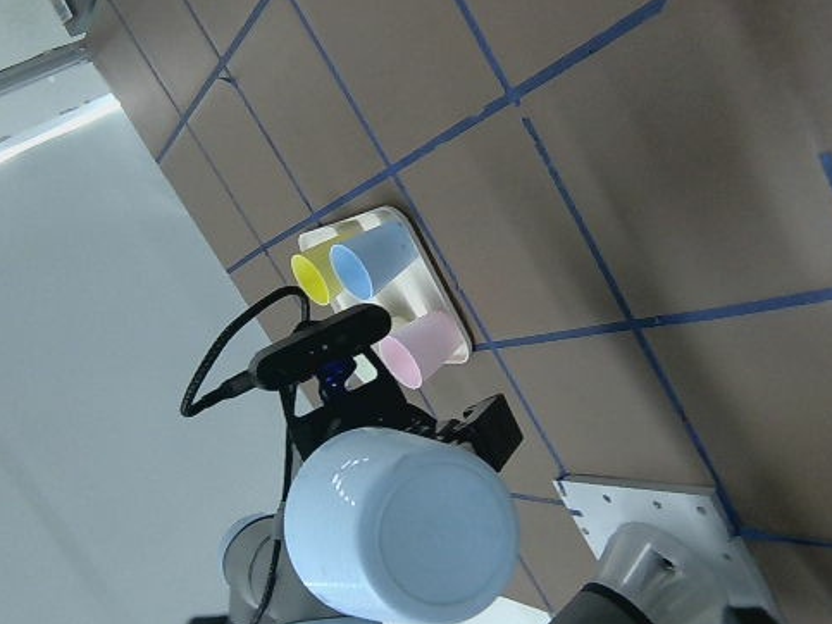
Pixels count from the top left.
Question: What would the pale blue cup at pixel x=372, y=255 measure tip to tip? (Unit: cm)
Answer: 10.2 cm

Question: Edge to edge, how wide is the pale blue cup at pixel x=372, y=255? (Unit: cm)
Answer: 6.5 cm

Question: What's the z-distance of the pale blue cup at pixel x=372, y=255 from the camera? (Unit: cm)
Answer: 92.6 cm

